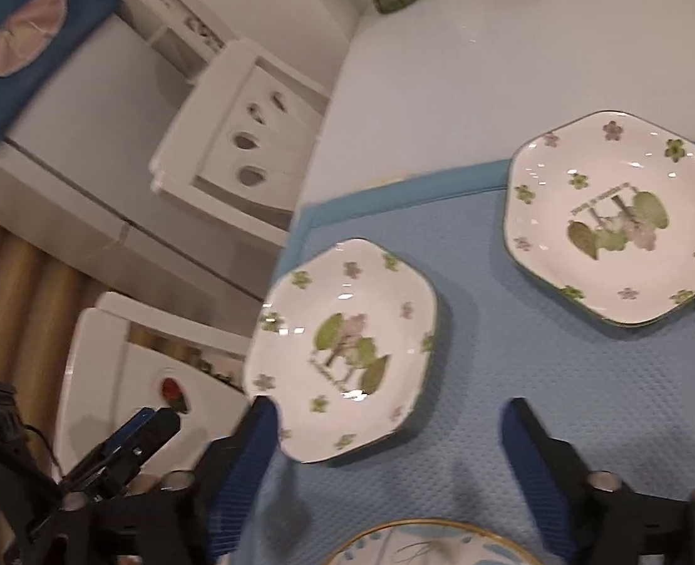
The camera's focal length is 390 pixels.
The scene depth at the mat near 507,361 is 25.0 centimeters.
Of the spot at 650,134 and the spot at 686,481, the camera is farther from the spot at 650,134.
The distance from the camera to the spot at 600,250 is 23.9 centimeters.
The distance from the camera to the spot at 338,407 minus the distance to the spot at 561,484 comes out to 23.8 centimeters.
